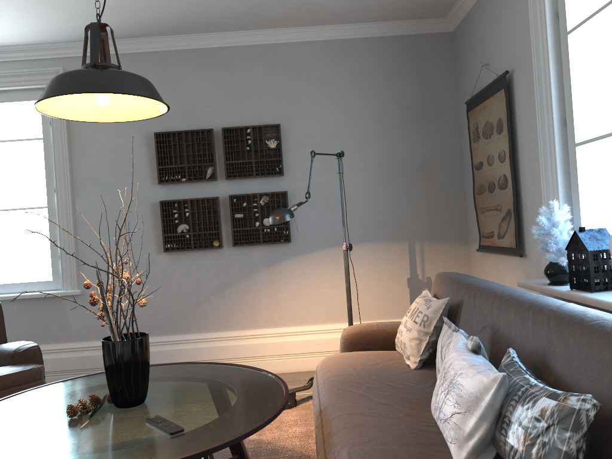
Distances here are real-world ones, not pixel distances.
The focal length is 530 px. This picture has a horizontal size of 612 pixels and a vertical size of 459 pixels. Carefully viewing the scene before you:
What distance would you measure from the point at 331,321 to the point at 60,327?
2.19 m

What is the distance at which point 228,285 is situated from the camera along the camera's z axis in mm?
4272

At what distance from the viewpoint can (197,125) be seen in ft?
14.0

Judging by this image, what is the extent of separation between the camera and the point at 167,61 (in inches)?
168

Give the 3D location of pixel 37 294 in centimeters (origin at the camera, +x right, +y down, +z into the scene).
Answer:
(-212, 54, 419)

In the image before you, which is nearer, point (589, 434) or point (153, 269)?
point (589, 434)

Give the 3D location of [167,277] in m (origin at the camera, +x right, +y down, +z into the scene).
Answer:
(-1.12, 0.42, 4.27)

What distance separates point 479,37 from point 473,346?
271 cm

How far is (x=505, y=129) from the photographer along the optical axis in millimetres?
3294

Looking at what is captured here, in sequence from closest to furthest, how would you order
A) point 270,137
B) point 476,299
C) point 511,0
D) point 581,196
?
1. point 476,299
2. point 581,196
3. point 511,0
4. point 270,137

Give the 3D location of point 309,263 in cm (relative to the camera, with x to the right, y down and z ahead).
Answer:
(3, 31, 428)

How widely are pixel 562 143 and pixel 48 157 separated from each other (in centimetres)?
376

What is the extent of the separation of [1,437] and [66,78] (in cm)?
128

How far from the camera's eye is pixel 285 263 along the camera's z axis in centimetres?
428

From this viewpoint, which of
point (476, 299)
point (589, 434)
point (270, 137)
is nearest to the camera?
point (589, 434)

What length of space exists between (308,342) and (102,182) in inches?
82.5

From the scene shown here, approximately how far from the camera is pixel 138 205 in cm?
427

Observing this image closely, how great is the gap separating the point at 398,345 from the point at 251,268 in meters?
1.76

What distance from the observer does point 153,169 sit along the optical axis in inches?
168

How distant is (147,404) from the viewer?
82.2 inches

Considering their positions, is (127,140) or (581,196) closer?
(581,196)

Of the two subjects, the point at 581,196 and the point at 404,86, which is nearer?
the point at 581,196

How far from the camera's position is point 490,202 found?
3.64 metres
